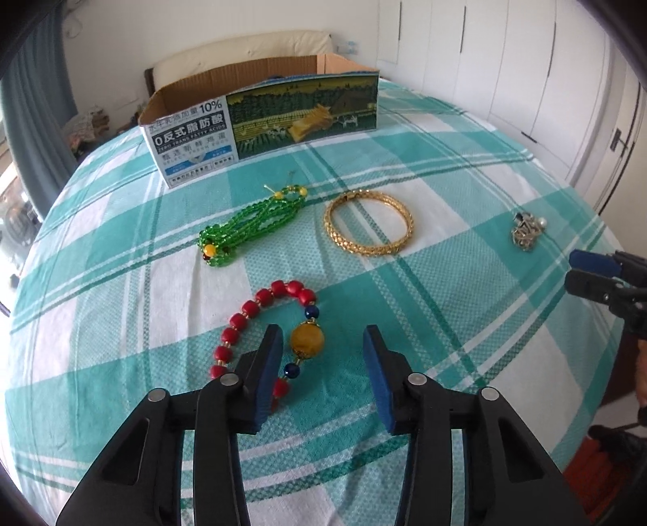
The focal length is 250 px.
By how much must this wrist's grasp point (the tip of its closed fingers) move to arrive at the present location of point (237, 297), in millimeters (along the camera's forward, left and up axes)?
(16, 51, 17)

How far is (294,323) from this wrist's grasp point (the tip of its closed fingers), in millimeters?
16

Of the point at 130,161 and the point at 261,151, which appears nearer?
the point at 261,151

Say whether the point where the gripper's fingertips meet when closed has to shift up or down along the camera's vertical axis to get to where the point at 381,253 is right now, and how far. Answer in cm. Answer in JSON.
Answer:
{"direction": "up", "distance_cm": 4.4}

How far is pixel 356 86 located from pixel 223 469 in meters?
0.328

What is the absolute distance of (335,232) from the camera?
168 mm

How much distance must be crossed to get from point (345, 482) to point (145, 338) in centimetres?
14.1

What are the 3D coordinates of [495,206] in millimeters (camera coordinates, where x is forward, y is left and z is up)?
(199, -174, 61)

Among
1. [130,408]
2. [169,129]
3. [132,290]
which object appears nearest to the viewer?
[130,408]

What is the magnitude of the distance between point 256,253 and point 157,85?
93.66 inches

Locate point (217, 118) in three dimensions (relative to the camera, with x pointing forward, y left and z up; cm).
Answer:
(19.8, 10.2, 14.7)

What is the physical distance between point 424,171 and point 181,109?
380 mm

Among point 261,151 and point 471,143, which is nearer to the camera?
point 261,151

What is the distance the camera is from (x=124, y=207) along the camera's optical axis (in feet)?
0.704

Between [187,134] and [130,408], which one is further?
[187,134]

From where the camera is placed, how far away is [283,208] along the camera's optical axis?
187mm

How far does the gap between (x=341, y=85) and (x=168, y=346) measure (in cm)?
29.4

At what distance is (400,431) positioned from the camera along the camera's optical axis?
0.207 ft

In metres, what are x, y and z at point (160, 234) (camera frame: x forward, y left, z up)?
(0.184, 0.140, 0.029)

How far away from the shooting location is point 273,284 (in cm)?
14.4

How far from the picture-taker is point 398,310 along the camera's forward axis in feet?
0.453

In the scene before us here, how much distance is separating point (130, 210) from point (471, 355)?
1.078 ft

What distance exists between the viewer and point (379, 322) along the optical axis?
0.134 meters

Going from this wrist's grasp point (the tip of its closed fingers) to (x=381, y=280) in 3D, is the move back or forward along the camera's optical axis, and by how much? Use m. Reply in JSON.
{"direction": "forward", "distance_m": 0.021}

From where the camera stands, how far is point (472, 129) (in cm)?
33.0

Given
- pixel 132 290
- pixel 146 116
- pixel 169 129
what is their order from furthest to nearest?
pixel 146 116
pixel 169 129
pixel 132 290

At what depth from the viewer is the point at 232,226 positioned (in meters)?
0.180
